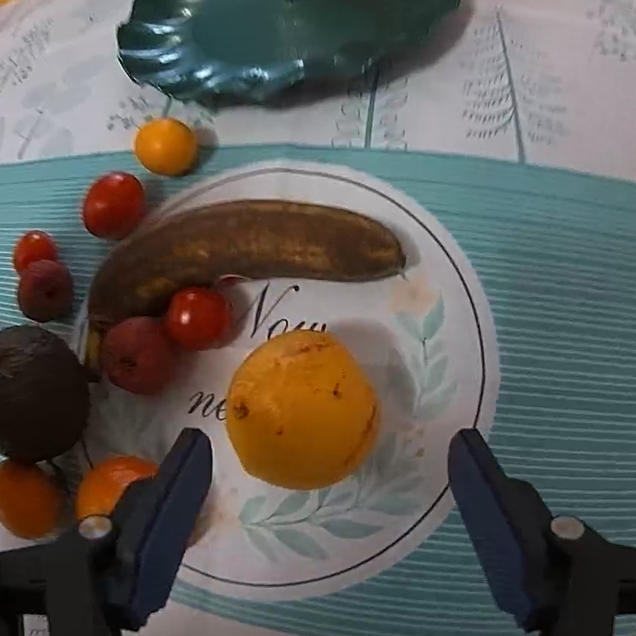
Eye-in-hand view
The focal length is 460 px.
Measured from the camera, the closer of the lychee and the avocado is the avocado.
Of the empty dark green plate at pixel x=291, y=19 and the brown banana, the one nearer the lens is the brown banana.
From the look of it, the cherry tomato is 0.182 metres from the camera.
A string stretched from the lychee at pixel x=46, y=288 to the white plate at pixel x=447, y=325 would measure 0.192 metres.
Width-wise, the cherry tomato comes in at 0.029 metres.
